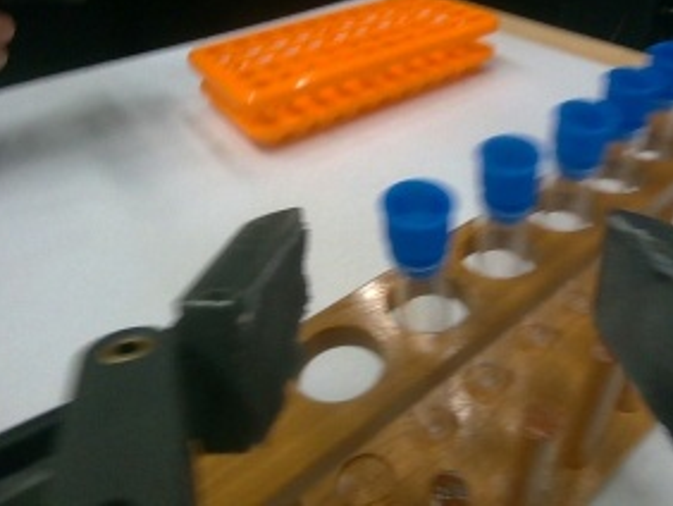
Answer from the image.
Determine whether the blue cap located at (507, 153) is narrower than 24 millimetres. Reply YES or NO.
YES
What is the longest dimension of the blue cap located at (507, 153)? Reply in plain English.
Somewhere around 21 millimetres.
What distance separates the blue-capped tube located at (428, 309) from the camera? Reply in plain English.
127 millimetres, roughly.
